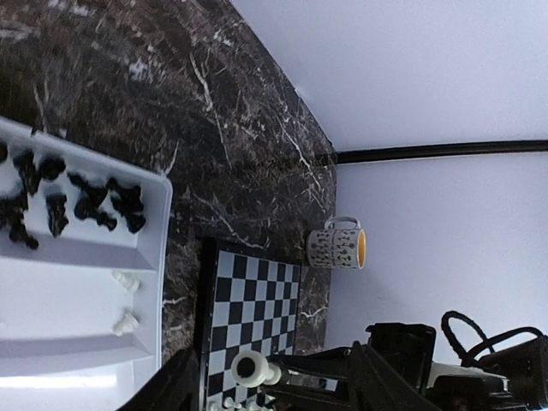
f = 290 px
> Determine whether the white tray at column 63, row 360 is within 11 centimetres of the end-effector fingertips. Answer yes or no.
No
